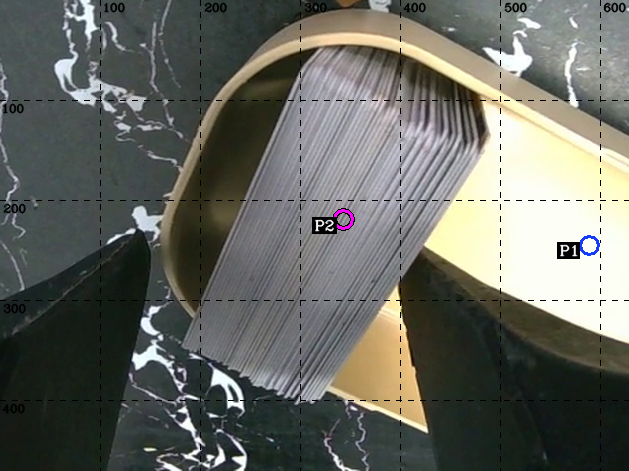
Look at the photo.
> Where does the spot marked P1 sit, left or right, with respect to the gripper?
right
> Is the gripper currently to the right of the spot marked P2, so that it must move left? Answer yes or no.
no
